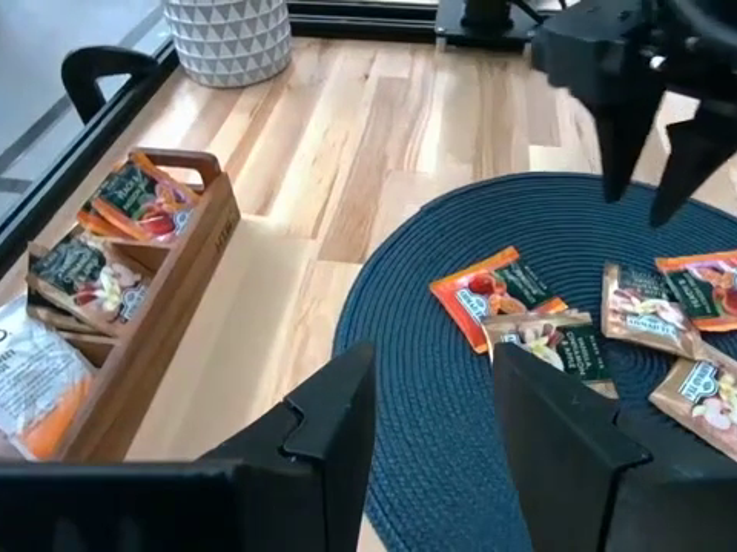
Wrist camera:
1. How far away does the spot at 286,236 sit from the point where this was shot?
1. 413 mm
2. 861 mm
1.
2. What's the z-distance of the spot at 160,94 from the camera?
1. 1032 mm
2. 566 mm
2.
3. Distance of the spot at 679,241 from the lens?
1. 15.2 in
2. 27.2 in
1.
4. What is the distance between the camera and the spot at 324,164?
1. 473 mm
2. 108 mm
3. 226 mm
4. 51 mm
1.
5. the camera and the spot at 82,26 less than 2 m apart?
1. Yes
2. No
2.
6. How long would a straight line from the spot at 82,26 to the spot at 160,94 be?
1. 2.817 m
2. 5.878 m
1.
